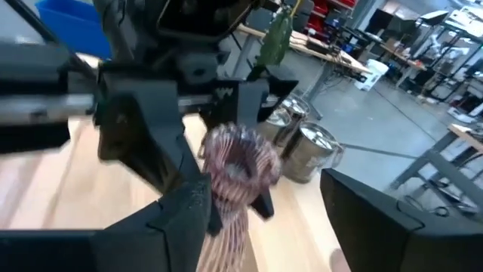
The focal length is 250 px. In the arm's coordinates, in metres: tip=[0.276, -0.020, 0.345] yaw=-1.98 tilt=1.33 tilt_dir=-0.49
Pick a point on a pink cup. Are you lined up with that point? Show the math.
Pink cup: pixel (238, 170)
Where the gripper would land, going straight down: (262, 186)
Gap right in the image ~ -0.011 m
Gap up in the image ~ 0.008 m
Image right, in the arm's axes = (cos(yaw), sin(yaw)) = (cos(-1.98), sin(-1.98)) = (-0.398, -0.917)
Image up, in the arm's axes = (-sin(yaw), cos(yaw)) = (0.917, -0.398)
Move = gap right * image right + gap up * image up = -0.011 * (-0.398, -0.917) + 0.008 * (0.917, -0.398) = (0.012, 0.007) m
Goal = tip + move = (0.276, -0.020) + (0.012, 0.007) = (0.288, -0.013) m
Distance to move = sqrt(0.012**2 + 0.007**2) = 0.014 m
Lined up (within 0.02 m)? 0.014 < 0.02, so yes
